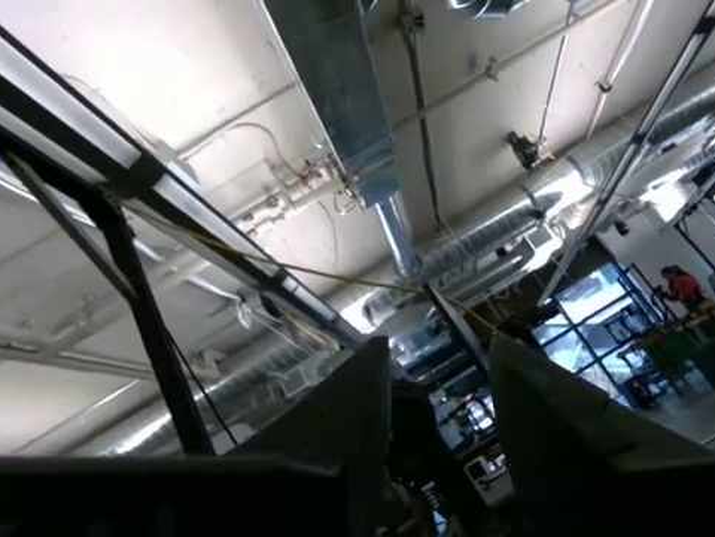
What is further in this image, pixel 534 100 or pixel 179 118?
pixel 534 100

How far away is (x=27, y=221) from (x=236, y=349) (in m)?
2.68

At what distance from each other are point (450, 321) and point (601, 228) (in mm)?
4751

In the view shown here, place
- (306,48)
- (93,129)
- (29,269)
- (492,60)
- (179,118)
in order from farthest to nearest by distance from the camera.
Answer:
(492,60) > (29,269) > (179,118) > (306,48) > (93,129)

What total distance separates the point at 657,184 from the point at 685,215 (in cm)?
44.2

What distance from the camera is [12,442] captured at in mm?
4153

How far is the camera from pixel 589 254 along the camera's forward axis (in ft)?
17.45

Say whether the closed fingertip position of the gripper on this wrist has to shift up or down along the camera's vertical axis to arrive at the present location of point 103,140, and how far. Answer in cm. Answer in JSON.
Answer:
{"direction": "up", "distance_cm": 39.0}

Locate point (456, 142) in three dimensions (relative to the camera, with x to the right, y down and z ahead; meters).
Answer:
(0.806, -1.020, 3.895)

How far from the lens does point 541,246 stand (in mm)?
5360

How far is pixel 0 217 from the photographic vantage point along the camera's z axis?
2.57 m

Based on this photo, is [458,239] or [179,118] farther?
[458,239]

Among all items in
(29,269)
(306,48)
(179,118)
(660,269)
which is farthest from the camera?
(660,269)

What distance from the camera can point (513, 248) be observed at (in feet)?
17.98

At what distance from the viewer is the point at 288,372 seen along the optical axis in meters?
5.30

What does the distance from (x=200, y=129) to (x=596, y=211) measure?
4.06 m

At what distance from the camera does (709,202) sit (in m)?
4.72

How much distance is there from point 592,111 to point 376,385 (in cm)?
494.9

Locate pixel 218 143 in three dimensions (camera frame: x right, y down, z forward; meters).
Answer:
(-0.784, -0.706, 2.843)

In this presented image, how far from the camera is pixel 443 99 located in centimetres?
335.7

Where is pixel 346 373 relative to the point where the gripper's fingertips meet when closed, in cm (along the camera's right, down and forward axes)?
(-2.2, -0.1, -2.2)

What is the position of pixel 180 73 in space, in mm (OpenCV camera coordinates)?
(-822, -912, 2358)

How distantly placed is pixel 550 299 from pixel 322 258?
277.7cm

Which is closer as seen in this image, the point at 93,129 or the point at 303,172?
the point at 93,129

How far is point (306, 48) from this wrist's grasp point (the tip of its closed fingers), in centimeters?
234.4

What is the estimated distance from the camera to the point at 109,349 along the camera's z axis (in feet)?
13.08

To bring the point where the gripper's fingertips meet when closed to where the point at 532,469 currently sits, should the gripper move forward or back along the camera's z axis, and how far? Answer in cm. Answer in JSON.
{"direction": "back", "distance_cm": 2.6}
